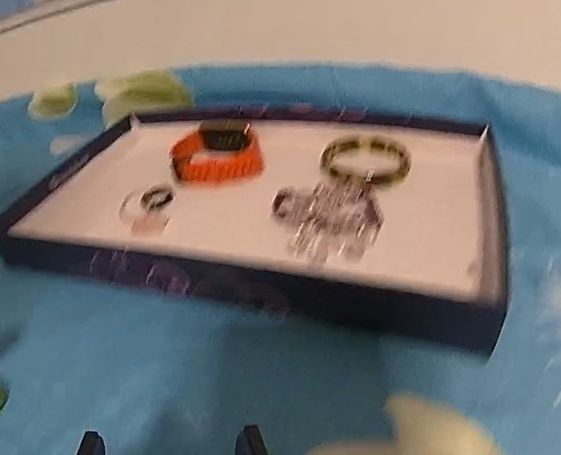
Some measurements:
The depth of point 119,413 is 7 inches.
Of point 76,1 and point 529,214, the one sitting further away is point 76,1.
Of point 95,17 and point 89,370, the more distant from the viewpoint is point 95,17.
